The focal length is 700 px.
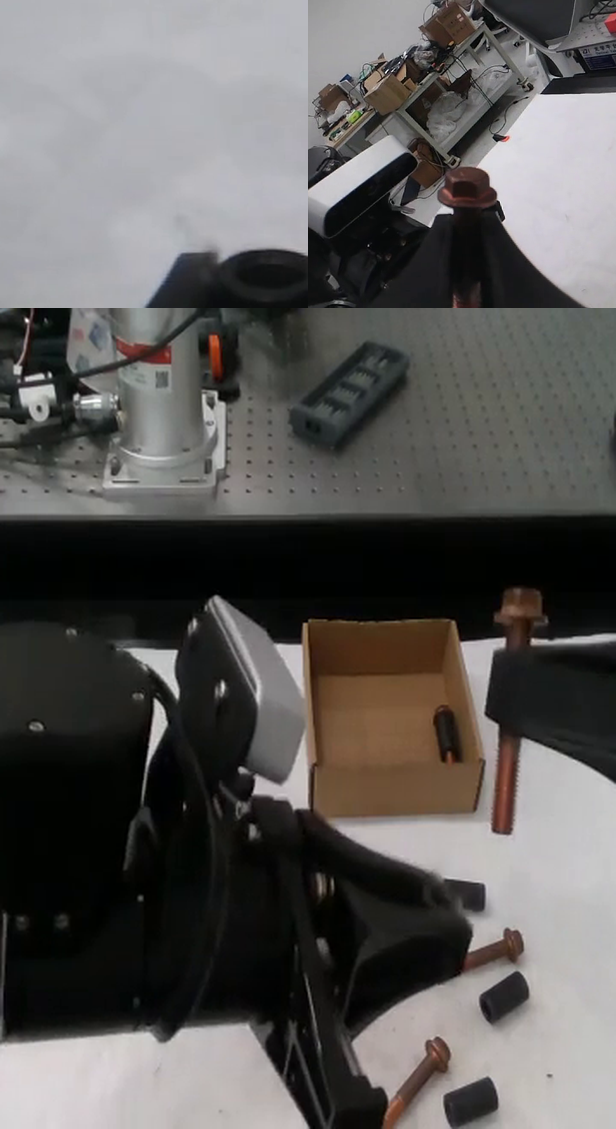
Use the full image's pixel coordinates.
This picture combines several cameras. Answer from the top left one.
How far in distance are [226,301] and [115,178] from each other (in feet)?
1.330

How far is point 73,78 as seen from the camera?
1.964 feet

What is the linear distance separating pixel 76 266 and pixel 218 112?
0.197 meters

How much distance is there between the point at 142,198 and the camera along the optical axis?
1.628 ft

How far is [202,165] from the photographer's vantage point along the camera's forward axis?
20.80 inches

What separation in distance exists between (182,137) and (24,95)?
0.421 feet

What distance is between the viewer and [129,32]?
665 mm

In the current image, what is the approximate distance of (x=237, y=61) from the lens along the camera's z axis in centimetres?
64.6

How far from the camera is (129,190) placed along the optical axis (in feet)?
1.641

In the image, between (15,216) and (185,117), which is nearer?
(15,216)

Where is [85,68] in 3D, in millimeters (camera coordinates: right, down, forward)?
(-57, -73, 612)

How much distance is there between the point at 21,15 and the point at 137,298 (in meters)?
0.338

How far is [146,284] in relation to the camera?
43.7cm

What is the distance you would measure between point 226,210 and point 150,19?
10.43 inches

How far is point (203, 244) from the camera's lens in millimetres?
466

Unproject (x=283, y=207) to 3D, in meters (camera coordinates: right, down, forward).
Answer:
(0.092, 0.039, 0.500)

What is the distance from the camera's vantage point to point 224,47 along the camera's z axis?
26.11 inches

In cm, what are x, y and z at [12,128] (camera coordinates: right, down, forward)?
(-10.3, -2.0, 54.1)

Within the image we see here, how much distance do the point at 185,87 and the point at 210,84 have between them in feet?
0.078
